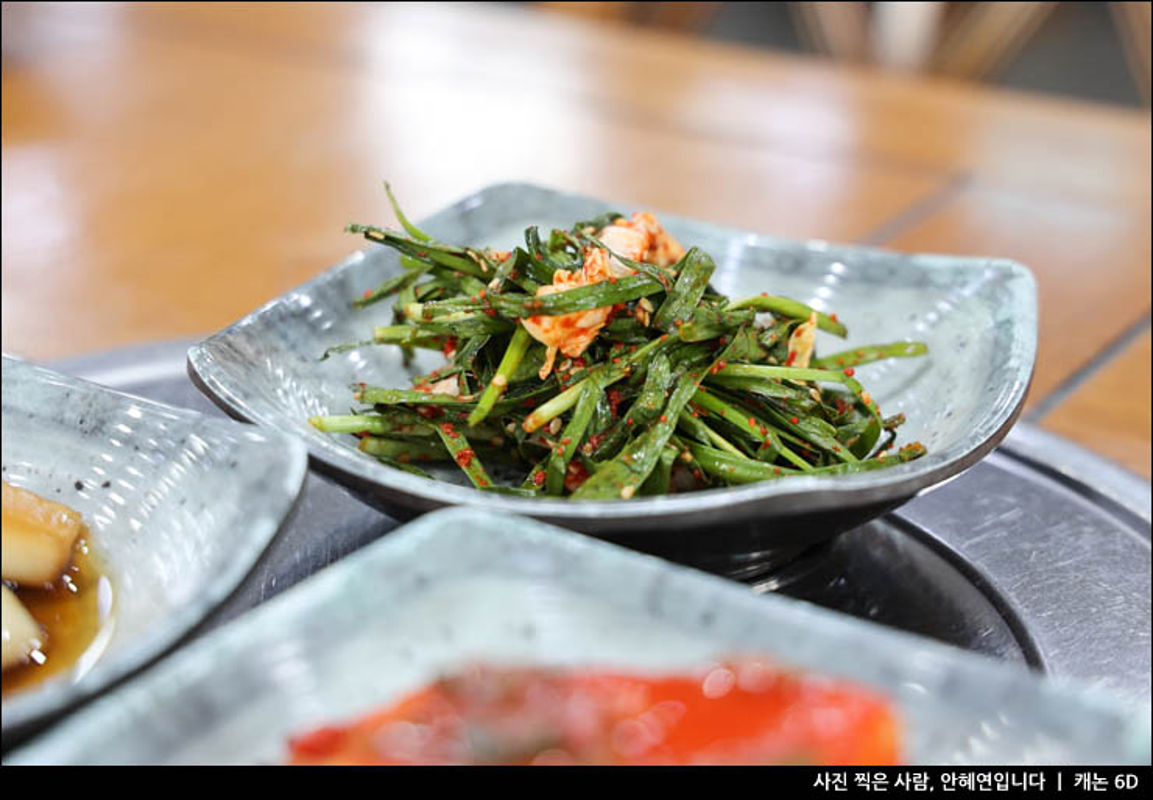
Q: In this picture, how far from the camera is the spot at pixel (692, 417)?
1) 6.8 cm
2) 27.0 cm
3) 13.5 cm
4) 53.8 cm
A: 2
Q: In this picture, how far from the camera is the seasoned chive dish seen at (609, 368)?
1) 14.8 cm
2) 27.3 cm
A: 2
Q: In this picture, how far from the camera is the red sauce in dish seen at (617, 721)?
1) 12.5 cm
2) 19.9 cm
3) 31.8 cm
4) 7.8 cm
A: 2
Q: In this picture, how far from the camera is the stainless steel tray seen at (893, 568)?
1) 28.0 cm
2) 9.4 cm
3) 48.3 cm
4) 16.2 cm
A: 1
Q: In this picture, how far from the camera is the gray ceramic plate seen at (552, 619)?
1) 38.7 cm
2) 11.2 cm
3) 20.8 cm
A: 3
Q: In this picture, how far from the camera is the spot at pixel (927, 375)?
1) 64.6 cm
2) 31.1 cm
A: 2
